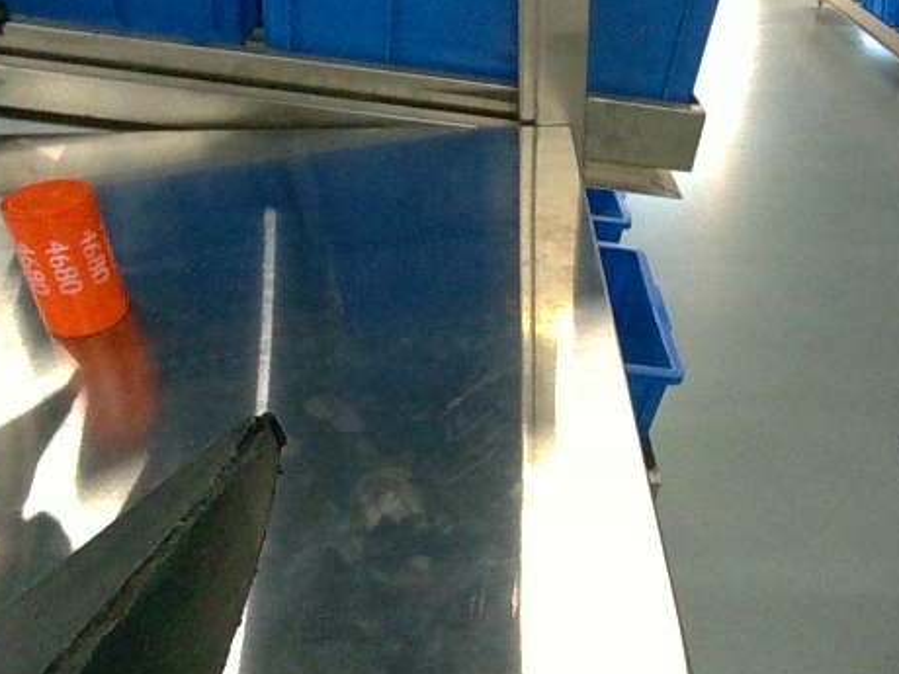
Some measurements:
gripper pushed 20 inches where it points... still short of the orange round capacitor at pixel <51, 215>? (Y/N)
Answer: N
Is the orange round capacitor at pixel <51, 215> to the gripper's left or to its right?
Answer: left
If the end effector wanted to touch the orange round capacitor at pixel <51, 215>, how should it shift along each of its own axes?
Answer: 10.7 inches to the left / 4.9 inches down / 12.1 inches forward
